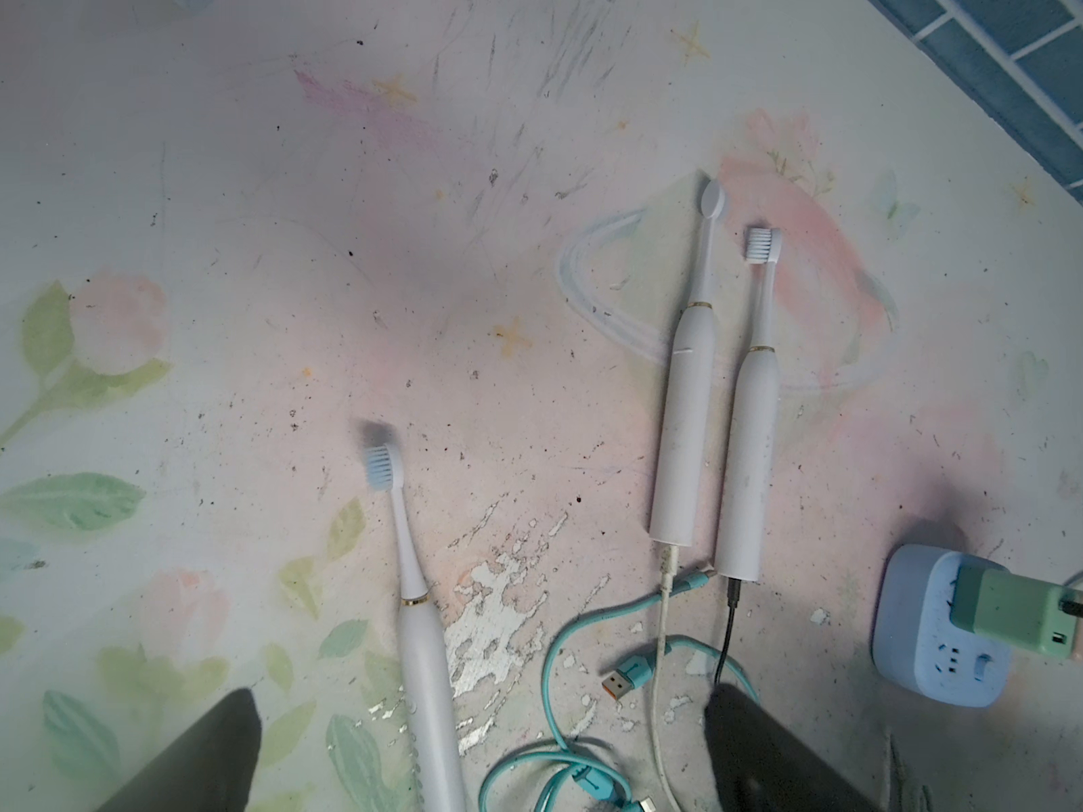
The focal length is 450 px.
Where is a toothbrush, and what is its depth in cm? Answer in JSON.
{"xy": [746, 480], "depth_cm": 28.0}
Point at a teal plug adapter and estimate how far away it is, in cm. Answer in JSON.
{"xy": [1004, 604], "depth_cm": 28.5}
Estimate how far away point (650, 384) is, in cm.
28.4
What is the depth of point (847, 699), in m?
0.33
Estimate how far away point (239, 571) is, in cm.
22.5
